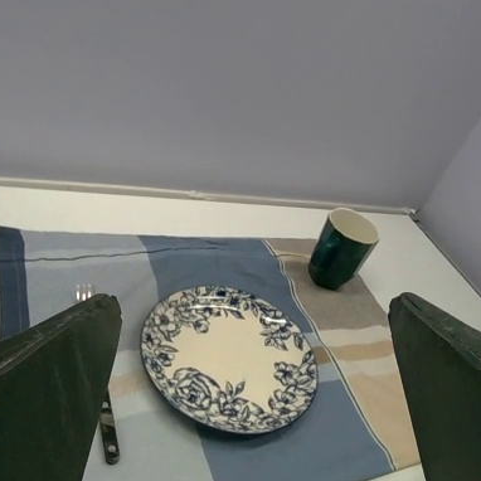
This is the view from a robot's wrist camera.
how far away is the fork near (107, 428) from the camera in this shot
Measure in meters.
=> The fork near (107, 428) lies at roughly 0.466 m from the camera.
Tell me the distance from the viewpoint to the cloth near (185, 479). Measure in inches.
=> The distance from the camera to the cloth near (185, 479) is 18.1 in.
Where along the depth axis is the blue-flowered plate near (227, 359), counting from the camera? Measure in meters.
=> The blue-flowered plate near (227, 359) appears at a camera distance of 0.583 m.
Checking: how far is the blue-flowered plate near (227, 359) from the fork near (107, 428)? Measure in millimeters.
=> The blue-flowered plate near (227, 359) and the fork near (107, 428) are 161 mm apart.
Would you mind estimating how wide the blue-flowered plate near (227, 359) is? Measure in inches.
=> Edge to edge, the blue-flowered plate near (227, 359) spans 8.4 in.
